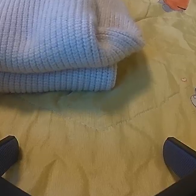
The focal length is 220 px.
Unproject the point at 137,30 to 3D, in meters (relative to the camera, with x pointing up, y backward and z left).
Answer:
(0.059, -0.190, -0.035)

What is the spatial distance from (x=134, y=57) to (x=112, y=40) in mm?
67

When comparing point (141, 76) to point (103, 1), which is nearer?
point (141, 76)

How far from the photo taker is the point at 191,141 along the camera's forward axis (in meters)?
0.157

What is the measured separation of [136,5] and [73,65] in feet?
0.679

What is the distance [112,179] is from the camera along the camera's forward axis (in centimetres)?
13.6

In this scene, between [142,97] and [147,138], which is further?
[142,97]

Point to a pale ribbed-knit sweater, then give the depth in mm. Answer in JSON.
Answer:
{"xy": [12, 34], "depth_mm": 160}

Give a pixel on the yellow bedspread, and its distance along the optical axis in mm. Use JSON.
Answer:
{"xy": [187, 28], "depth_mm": 271}

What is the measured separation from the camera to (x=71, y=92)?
189 mm

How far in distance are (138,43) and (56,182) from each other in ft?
0.405

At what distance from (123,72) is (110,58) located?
50 mm

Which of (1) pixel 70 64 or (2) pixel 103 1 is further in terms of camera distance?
(2) pixel 103 1

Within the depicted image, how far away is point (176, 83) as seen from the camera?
202 mm

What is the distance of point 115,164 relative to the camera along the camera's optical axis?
0.473 ft

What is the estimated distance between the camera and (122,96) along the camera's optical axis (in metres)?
0.189

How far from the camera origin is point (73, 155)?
0.485 feet

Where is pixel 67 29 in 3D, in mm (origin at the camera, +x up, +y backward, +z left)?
(47, -150, 21)

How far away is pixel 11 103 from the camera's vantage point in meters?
0.180
